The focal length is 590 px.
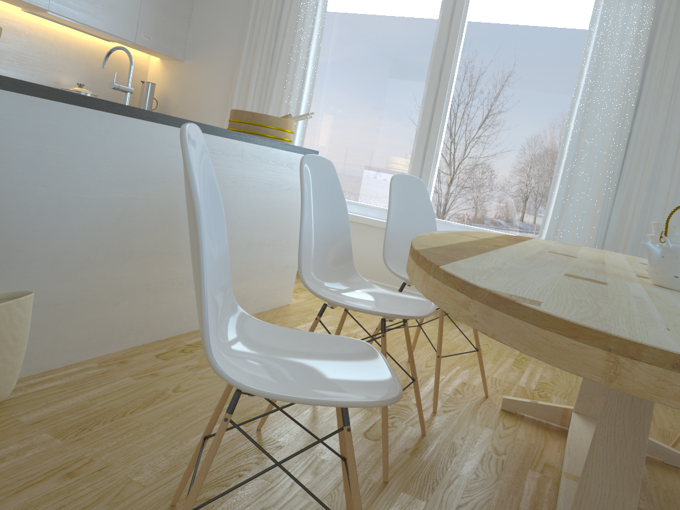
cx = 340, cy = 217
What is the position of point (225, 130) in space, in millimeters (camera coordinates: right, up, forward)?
(-518, 396, 2659)

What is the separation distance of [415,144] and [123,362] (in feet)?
9.31

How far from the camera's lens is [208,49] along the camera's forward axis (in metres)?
5.11

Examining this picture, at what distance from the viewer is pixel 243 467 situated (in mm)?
1645

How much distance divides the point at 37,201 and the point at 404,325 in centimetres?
126

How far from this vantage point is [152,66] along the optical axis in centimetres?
537

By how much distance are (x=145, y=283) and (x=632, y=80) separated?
3.15 m

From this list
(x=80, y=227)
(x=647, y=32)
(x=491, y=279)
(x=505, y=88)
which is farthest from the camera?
(x=505, y=88)

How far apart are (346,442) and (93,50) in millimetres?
4582

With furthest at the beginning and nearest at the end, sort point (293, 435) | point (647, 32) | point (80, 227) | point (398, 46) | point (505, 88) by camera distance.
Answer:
point (398, 46), point (505, 88), point (647, 32), point (80, 227), point (293, 435)

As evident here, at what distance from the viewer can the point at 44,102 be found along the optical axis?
5.93 feet

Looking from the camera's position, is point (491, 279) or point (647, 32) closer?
point (491, 279)

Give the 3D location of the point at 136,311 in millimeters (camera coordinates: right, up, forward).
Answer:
(-821, -376, 2371)

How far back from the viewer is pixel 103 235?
2.13m

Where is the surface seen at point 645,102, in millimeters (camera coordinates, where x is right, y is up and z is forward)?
(1908, 721, 3675)

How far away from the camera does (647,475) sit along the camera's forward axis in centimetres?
209

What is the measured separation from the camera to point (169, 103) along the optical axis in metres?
5.29

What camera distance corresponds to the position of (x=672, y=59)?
362cm

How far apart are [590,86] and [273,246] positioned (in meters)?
2.32

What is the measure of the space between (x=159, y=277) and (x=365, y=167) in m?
2.45

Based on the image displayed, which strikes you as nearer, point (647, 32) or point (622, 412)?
point (622, 412)

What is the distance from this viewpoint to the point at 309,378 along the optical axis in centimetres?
117

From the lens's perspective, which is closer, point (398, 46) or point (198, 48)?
point (398, 46)
